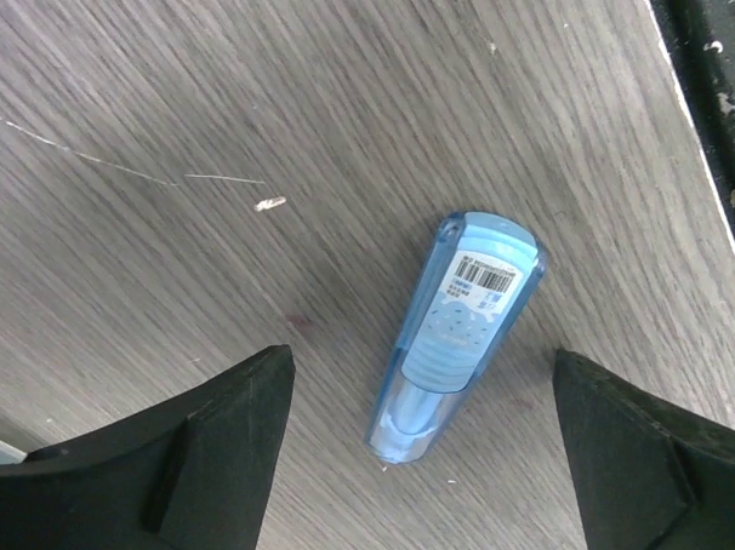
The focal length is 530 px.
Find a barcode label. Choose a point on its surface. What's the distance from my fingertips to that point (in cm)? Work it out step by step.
Where the fingertips would meet: at (419, 356), depth ≈ 14.9 cm
Barcode label: at (489, 278), depth ≈ 12.2 cm
Ahead = object depth - fingertip depth = 12.2 - 14.9 = -2.7 cm
Right of the fingertips ≈ 1.7 cm
Down from the fingertips ≈ -2.2 cm
Distance = √(ahead² + right² + down²) = √((-2.7)² + 1.7² + (-2.2)²) = 3.9 cm
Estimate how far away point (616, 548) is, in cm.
9.9
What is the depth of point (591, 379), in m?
0.115
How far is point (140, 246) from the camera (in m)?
0.142
